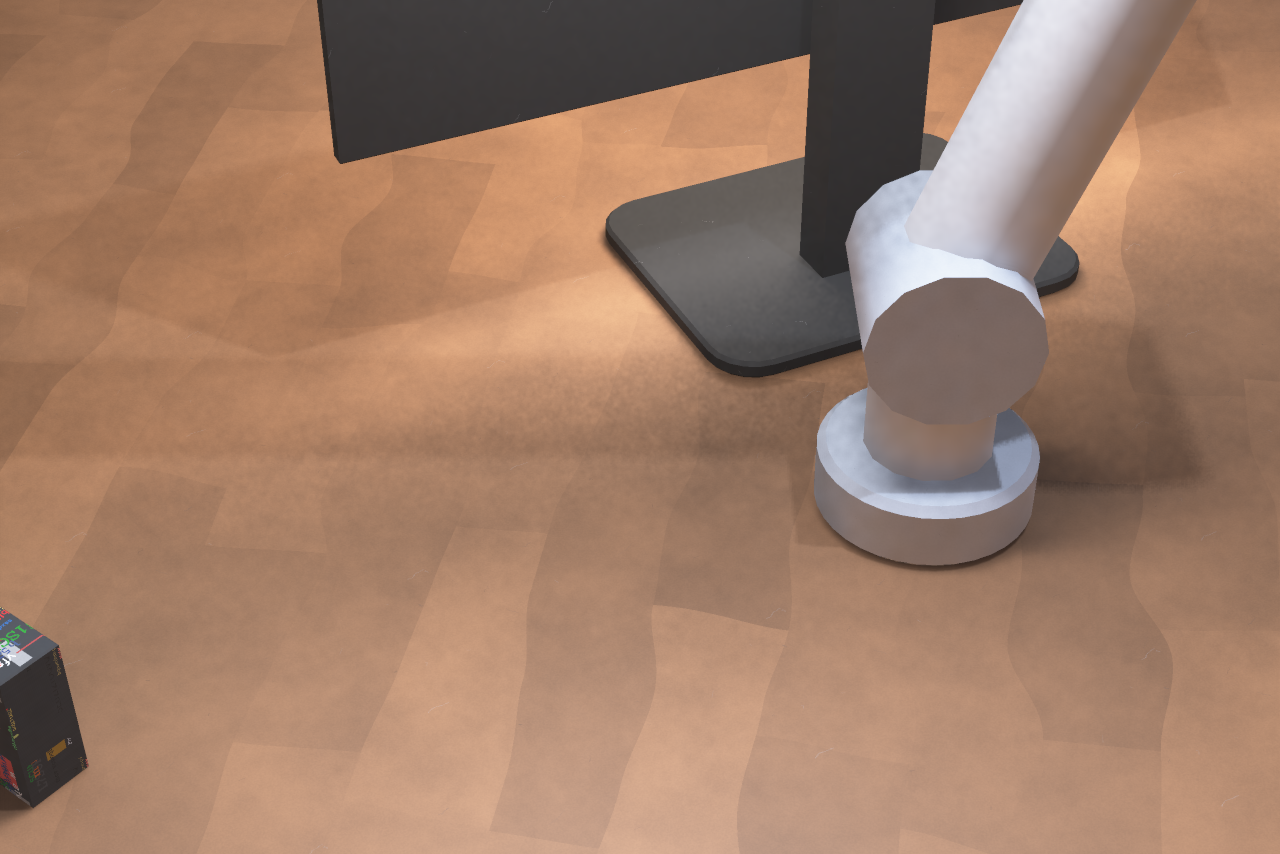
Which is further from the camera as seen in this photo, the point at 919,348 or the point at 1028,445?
the point at 1028,445

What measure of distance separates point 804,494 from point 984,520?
94 mm

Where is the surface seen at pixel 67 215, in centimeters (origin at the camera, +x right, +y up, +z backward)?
(-32.2, 11.9, -115.1)

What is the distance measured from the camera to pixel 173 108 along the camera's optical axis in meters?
1.247

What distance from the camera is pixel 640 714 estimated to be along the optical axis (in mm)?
846

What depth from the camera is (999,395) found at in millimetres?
865

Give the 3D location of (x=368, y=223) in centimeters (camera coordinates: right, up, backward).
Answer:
(-15.2, 11.4, -114.4)

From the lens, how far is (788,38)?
101.5 cm

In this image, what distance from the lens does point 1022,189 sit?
81.7 centimetres

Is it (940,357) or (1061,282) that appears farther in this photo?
(1061,282)

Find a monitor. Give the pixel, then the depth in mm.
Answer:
[704,236], 1113 mm

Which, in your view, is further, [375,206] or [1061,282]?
[375,206]

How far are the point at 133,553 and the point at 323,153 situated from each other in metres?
0.355

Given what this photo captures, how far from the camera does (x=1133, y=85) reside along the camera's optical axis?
2.604 feet

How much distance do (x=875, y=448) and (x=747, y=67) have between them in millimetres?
218

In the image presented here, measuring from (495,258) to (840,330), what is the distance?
19.9cm

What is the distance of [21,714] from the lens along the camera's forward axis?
781mm

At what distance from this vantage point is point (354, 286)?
1.094m
